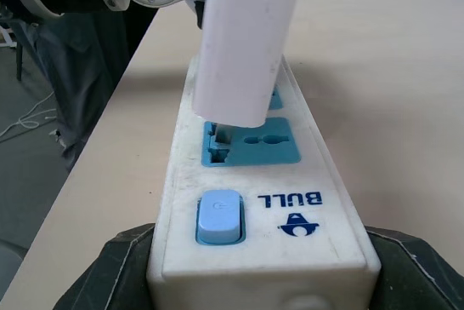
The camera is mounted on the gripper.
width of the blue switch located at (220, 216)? 0.011m
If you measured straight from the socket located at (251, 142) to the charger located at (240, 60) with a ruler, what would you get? 0.037m
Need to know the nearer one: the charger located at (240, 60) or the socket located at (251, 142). the charger
